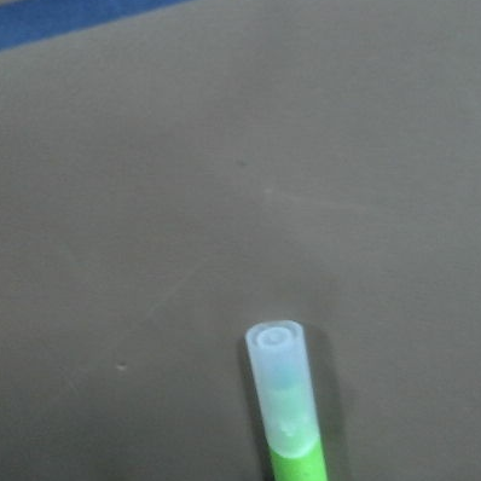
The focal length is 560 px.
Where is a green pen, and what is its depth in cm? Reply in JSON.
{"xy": [276, 343], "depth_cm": 15.5}
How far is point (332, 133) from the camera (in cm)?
14.0
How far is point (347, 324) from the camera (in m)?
0.160
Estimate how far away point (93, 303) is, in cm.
16.0
